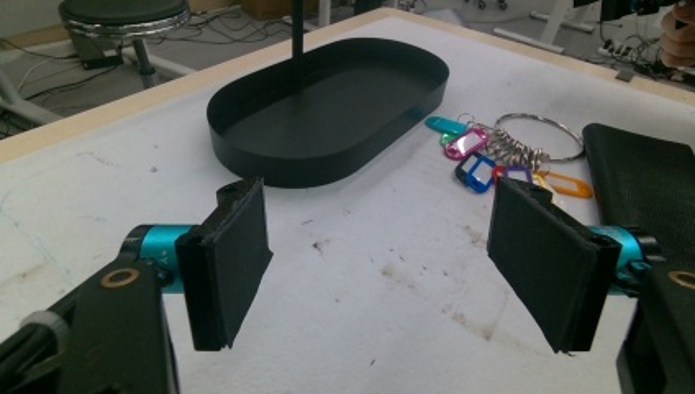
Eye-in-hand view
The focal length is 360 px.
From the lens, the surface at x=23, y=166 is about 285 mm away.
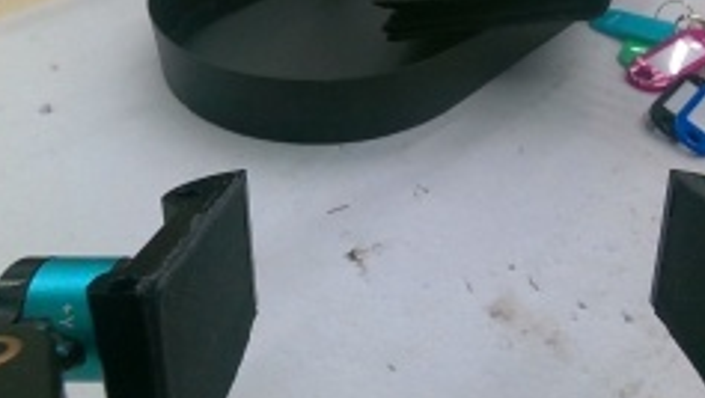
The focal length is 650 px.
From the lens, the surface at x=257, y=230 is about 226 mm away.
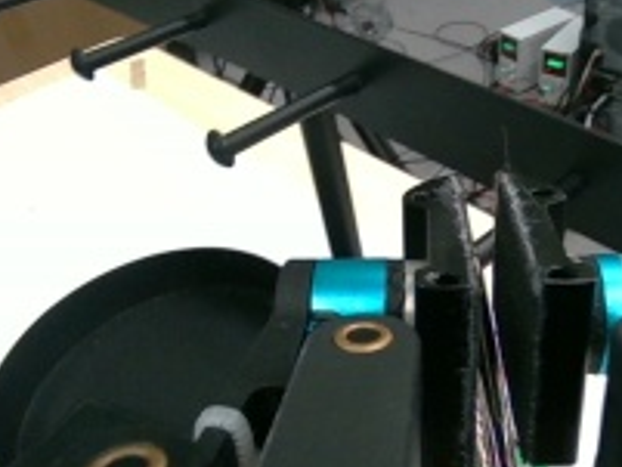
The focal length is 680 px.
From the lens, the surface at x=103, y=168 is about 519 mm away.
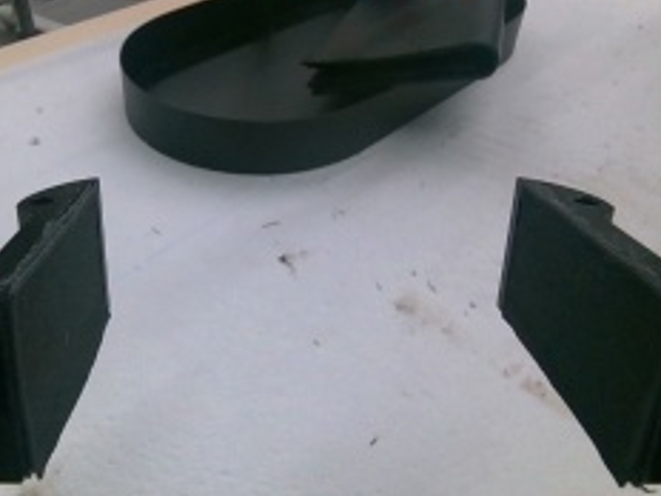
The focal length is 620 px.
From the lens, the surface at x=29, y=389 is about 74 mm away.
